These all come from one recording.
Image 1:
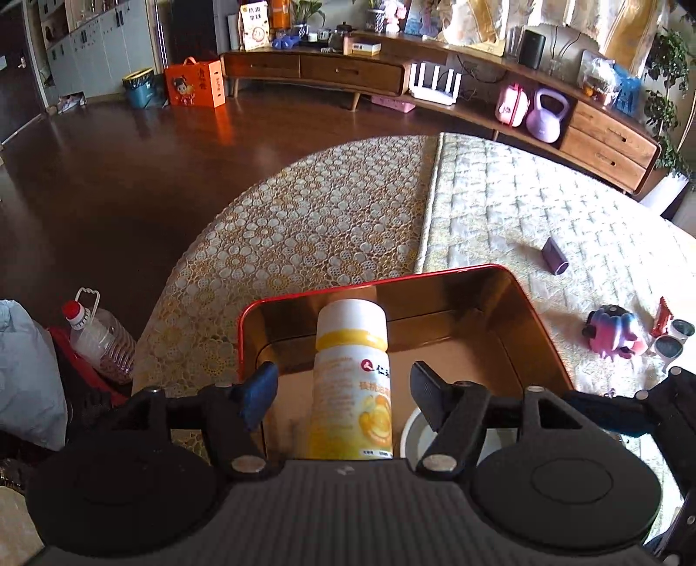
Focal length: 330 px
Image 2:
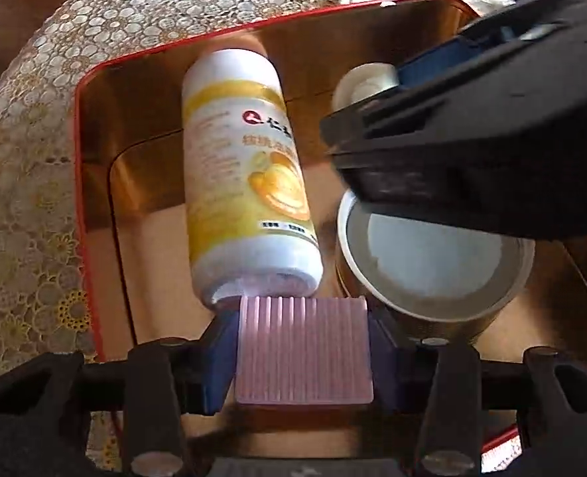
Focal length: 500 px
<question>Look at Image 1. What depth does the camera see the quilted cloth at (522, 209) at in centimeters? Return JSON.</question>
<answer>{"value_cm": 35.4}</answer>
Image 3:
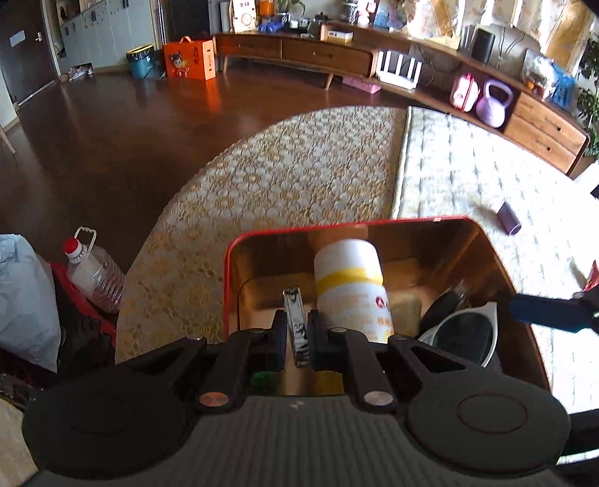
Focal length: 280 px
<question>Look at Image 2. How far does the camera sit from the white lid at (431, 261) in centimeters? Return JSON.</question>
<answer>{"value_cm": 17.8}</answer>
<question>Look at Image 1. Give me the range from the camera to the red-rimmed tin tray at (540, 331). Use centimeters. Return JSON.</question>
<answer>{"value_cm": 18.0}</answer>
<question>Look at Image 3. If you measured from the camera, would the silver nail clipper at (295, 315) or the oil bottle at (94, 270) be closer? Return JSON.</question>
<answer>{"value": "silver nail clipper"}</answer>
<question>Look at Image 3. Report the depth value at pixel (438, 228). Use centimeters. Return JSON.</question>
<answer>{"value_cm": 18.6}</answer>
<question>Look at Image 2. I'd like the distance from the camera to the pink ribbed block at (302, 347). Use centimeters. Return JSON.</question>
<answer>{"value_cm": 13.6}</answer>
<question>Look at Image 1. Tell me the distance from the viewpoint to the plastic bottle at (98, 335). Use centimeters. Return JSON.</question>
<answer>{"value_cm": 57.1}</answer>
